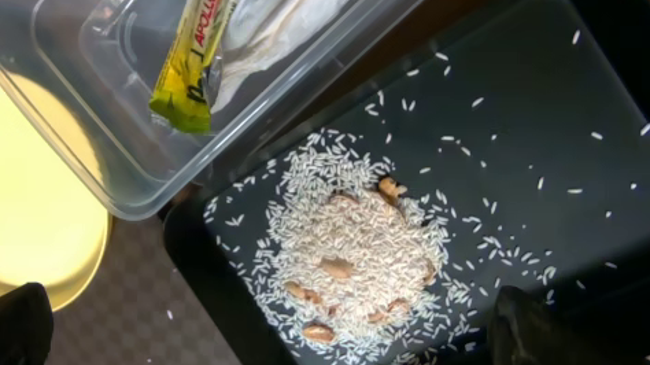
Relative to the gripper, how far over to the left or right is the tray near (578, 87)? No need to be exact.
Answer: 0.16 meters to the right.
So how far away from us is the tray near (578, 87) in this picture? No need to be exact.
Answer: Approx. 0.23 meters.
